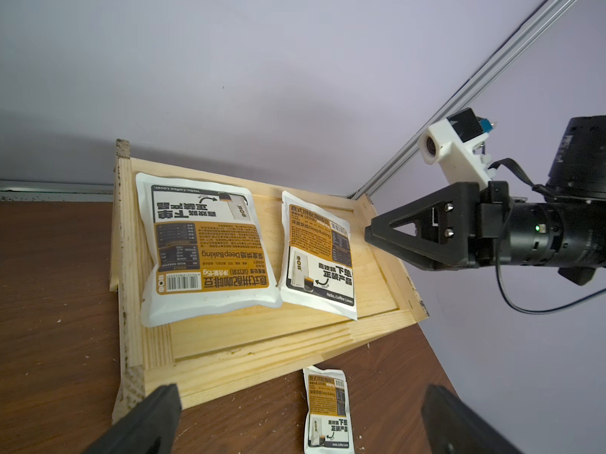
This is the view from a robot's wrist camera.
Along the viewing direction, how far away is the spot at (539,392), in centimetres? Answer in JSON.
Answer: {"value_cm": 53.2}
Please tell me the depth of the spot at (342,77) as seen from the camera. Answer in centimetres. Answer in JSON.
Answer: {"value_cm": 43.7}
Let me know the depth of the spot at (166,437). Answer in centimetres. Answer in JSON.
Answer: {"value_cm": 7.8}
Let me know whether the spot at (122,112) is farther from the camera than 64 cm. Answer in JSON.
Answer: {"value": false}
